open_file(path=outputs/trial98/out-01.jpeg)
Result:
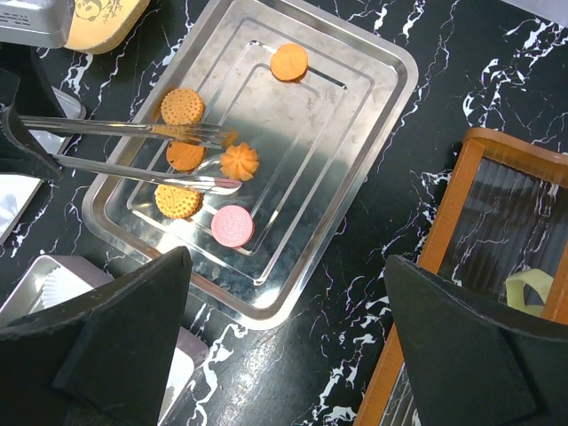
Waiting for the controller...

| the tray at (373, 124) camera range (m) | 0.387 |
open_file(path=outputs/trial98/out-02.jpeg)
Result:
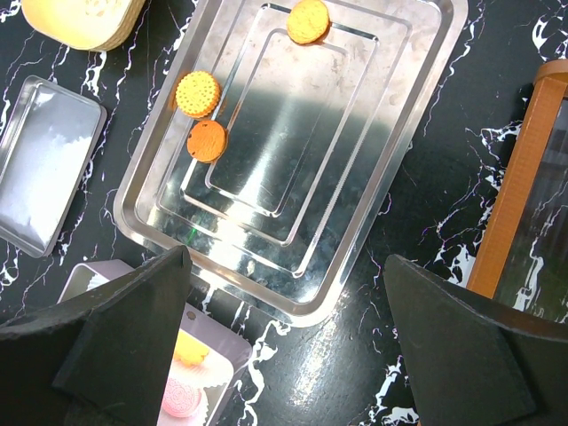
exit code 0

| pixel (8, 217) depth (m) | 0.419 |
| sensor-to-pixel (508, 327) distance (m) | 0.071 |
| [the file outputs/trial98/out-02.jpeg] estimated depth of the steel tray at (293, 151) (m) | 0.344 |
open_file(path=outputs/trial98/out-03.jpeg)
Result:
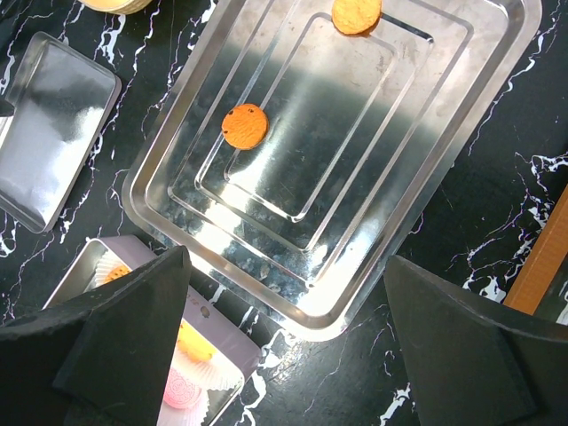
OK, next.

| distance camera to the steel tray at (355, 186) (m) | 0.311 |
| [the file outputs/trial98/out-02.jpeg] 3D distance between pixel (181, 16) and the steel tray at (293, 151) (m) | 0.202 |
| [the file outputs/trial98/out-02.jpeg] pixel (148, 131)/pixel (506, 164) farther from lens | pixel (148, 131) |
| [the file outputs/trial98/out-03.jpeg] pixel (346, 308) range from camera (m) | 0.308 |
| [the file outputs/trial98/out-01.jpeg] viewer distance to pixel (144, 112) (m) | 0.390 |
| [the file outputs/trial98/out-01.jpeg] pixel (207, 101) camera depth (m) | 0.399 |
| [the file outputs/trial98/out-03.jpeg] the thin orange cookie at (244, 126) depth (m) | 0.324 |
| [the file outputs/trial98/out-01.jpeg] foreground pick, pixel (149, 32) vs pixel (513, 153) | pixel (513, 153) |
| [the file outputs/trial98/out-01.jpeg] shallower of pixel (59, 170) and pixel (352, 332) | pixel (59, 170) |
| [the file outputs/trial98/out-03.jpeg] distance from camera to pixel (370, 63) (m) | 0.307 |
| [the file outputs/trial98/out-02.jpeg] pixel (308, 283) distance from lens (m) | 0.335 |
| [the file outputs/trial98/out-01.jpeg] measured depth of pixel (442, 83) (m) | 0.391 |
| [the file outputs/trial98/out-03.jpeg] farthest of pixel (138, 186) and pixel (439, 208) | pixel (138, 186) |
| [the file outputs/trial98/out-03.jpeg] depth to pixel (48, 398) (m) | 0.064 |
